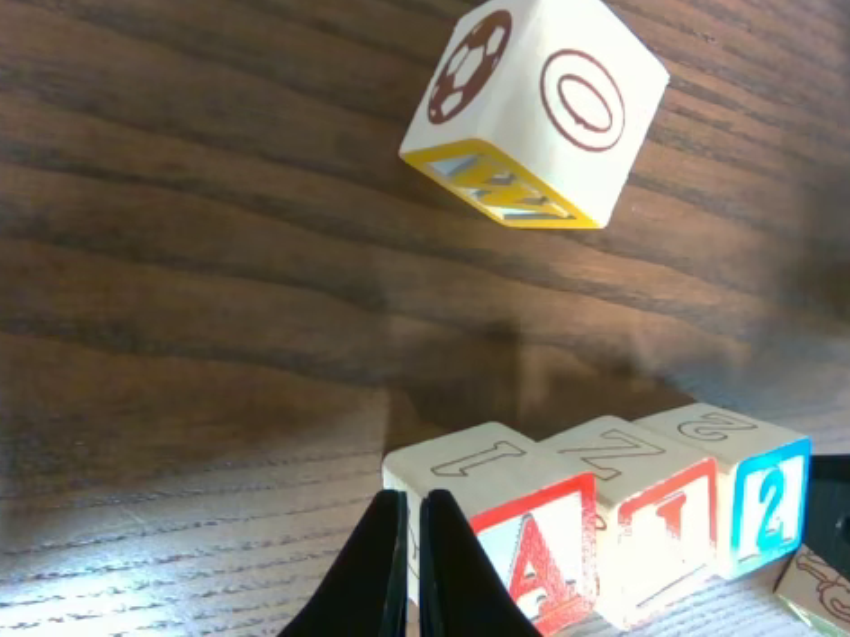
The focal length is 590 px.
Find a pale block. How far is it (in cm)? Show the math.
Position in the image: (654, 474)
Edges: (617, 418), (677, 599)
Span in pixels = √((677 - 617)² + (599 - 418)²) = 191 px
Physical span ≈ 4.0 cm
Distance = focal length × physical span / span in pixels = 590 × 4.0 / 191 = 12.4 cm
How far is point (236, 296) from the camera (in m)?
0.102
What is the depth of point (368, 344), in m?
0.115
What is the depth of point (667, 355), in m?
0.157
